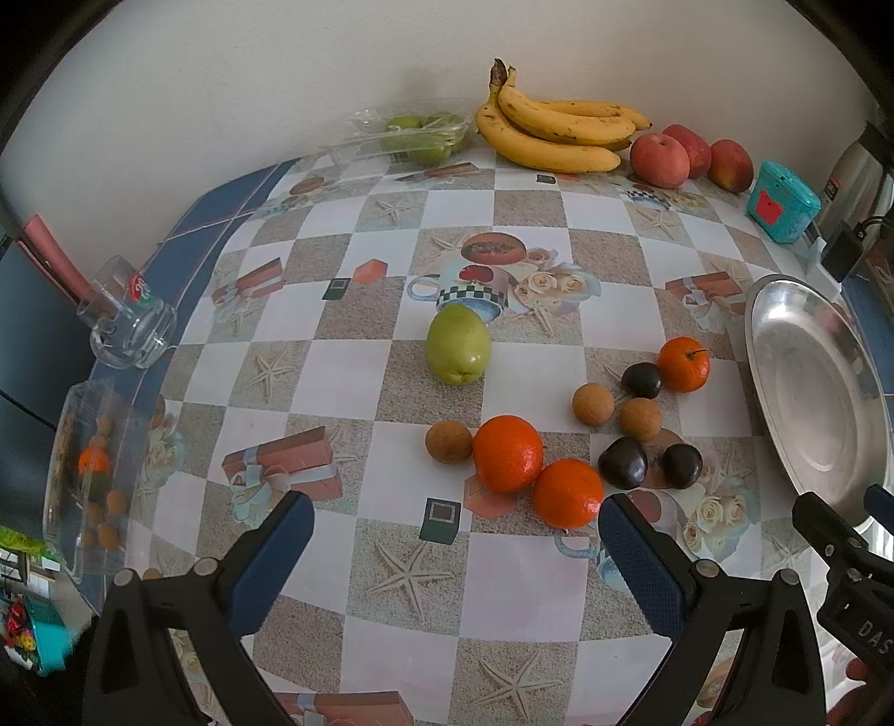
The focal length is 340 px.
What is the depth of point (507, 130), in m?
0.30
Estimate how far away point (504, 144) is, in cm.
30.4
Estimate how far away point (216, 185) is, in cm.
45.5
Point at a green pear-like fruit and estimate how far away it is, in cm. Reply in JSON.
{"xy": [457, 344], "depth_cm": 19.2}
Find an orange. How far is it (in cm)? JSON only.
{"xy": [507, 447], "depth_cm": 16.2}
